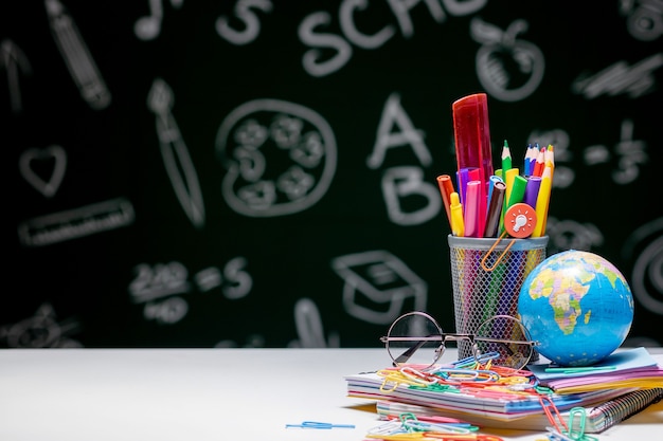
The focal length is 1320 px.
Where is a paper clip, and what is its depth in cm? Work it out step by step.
Position in the image: (319, 425)
Endpoints: (286, 425), (354, 425)
Size in the image = 354 - 286 = 68 px
True size ≈ 5.2 cm
Depth = focal length × true size / size in the image = 1320 × 5.2 / 68 = 100.9 cm
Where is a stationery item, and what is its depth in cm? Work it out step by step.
Position in the image: (472, 133)
Endpoints: (468, 95), (482, 181)
Size in the image = √((482 - 468)² + (181 - 95)²) = 87 px
True size ≈ 7.7 cm
Depth = focal length × true size / size in the image = 1320 × 7.7 / 87 = 116.8 cm
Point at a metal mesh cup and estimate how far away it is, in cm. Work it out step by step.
Position in the image: (489, 282)
Endpoints: (459, 357), (511, 238)
Size in the image = √((511 - 459)² + (357 - 238)²) = 130 px
True size ≈ 11.2 cm
Depth = focal length × true size / size in the image = 1320 × 11.2 / 130 = 113.7 cm
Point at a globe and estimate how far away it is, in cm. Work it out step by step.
Position in the image: (576, 308)
Endpoints: (547, 258), (606, 356)
Size in the image = √((606 - 547)² + (356 - 258)²) = 114 px
True size ≈ 9.1 cm
Depth = focal length × true size / size in the image = 1320 × 9.1 / 114 = 105.4 cm
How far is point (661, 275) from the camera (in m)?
1.394
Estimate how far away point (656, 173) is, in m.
1.391
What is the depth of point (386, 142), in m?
1.414
